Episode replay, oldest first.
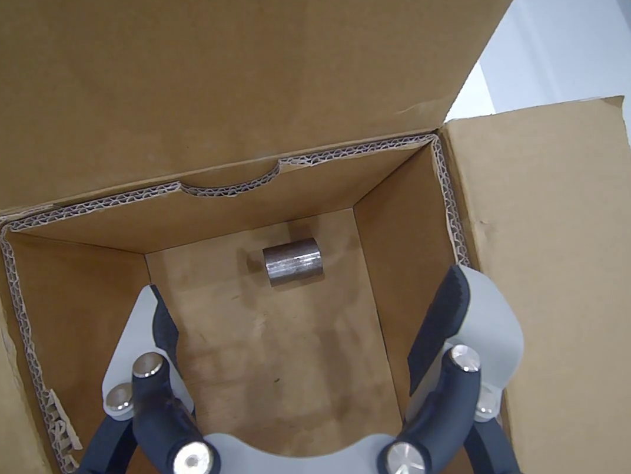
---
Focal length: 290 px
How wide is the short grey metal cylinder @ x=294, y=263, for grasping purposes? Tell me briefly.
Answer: Looks like 0.037 metres.
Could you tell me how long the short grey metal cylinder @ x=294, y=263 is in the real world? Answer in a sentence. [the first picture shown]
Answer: It's about 0.052 metres long.
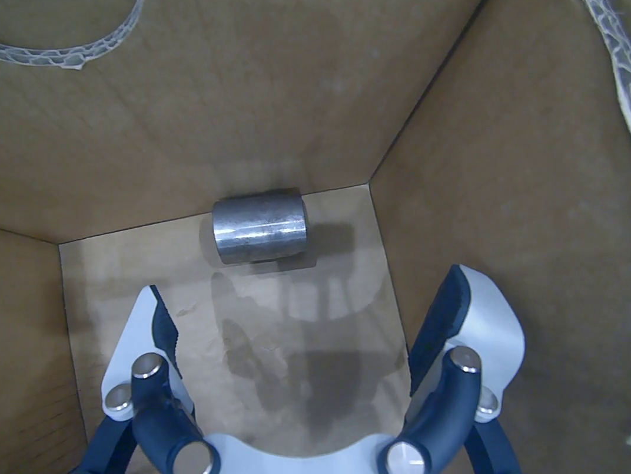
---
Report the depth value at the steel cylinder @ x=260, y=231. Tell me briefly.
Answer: 0.157 metres from the camera.
